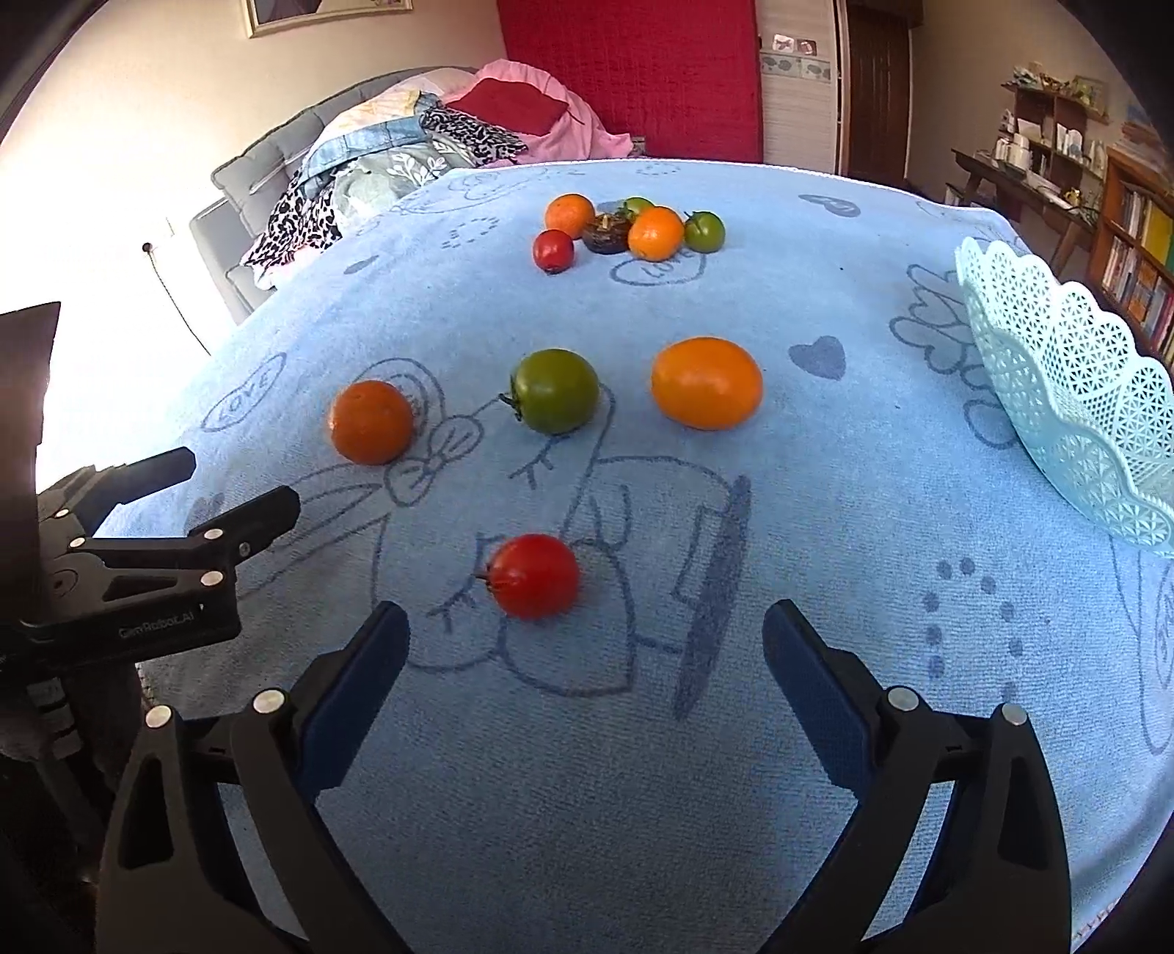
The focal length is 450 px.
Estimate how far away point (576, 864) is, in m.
0.092
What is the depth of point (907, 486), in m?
0.148
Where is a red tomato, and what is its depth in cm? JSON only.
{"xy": [533, 575], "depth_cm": 13.0}
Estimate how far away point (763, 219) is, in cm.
31.1
